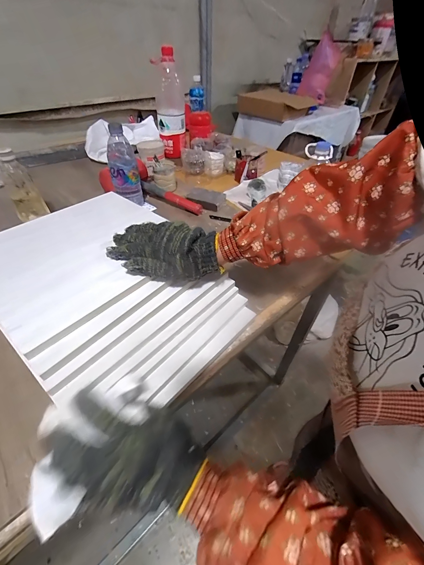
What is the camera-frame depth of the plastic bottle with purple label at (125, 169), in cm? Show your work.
Opposite edges: (113, 122), (131, 201)
True size parallel to the image plane ≈ 20.6 cm
Size in the image = √((131 - 113)² + (201 - 122)²) = 81 px
Focal length ≈ 250 px
Distance from the camera = focal length · true size / size in the image = 250 · 20.6 / 81 = 63.6 cm
